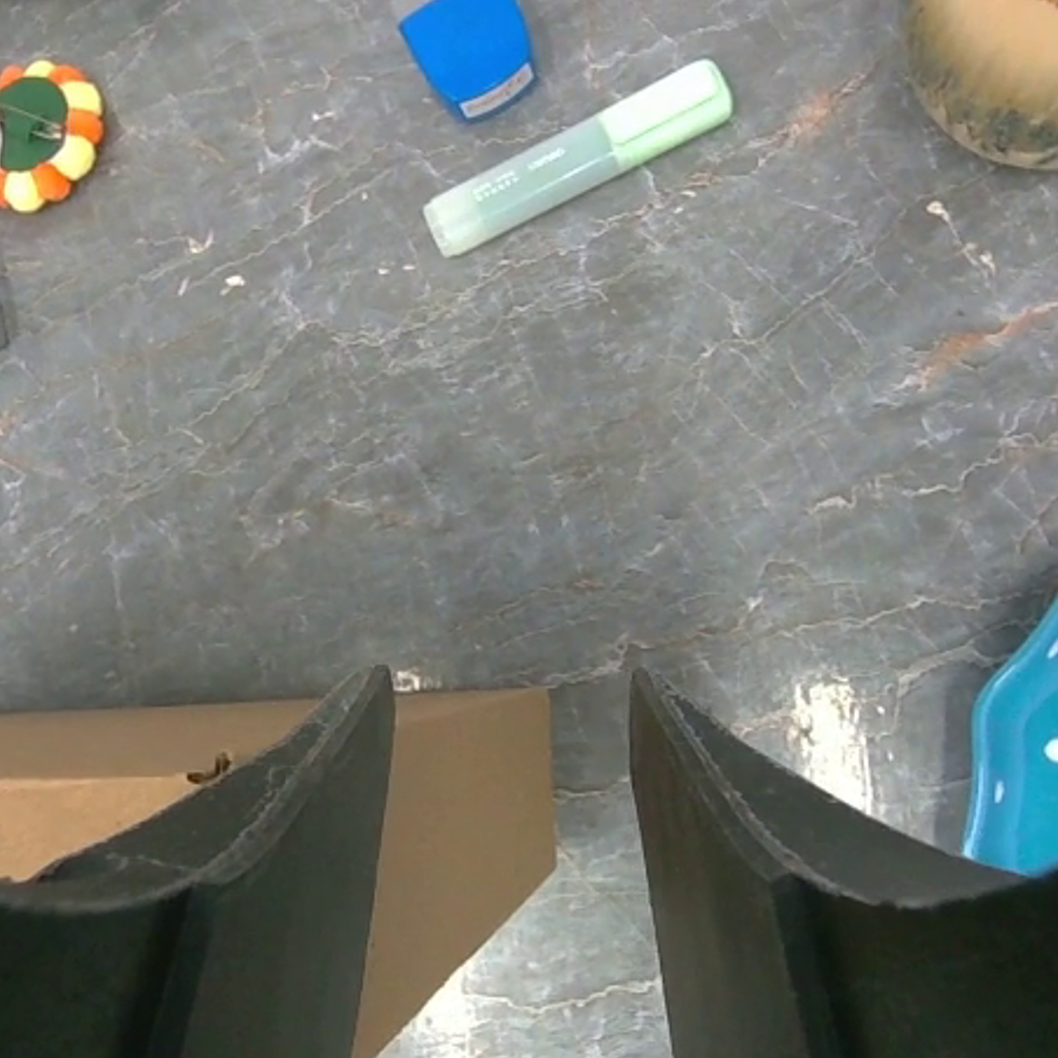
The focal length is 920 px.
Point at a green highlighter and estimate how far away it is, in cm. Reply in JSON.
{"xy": [677, 108], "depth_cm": 32.1}
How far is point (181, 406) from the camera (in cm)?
37.1
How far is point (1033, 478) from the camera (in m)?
0.30
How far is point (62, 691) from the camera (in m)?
0.37
